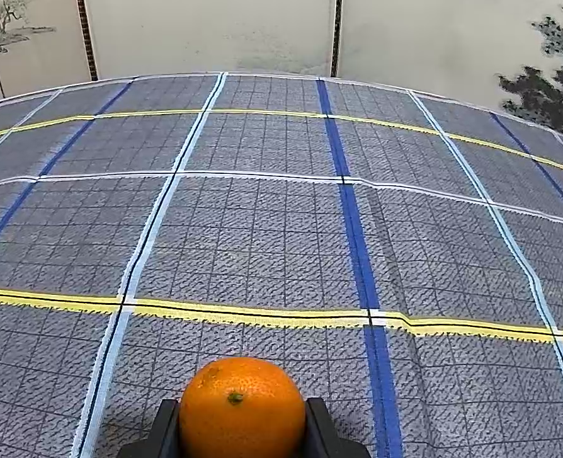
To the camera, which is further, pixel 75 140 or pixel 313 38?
pixel 313 38

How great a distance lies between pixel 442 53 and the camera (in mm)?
627

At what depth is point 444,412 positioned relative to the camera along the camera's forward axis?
0.12 metres

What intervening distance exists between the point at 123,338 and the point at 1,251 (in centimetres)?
10.6

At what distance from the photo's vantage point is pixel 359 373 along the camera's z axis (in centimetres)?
13.2

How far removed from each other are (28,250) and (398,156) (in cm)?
24.8

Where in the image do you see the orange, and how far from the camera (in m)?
(240, 417), 0.091 m

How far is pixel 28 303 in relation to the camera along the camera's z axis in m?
0.15

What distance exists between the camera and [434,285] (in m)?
0.17

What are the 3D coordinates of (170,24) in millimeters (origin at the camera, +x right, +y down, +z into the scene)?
(-198, -412, 665)

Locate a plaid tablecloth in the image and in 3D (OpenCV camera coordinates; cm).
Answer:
(462,237), at (10.2, 0.0, 20.3)

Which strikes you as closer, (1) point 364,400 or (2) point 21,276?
(1) point 364,400

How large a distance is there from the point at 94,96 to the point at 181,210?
26.3cm

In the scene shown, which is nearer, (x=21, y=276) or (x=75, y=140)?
(x=21, y=276)

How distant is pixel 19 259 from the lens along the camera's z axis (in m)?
0.17

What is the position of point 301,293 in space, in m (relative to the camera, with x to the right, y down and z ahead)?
(0.008, 0.027, 0.161)

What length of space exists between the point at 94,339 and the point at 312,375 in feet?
0.28

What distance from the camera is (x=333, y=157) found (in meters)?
0.26

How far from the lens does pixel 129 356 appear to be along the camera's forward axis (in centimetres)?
13.2
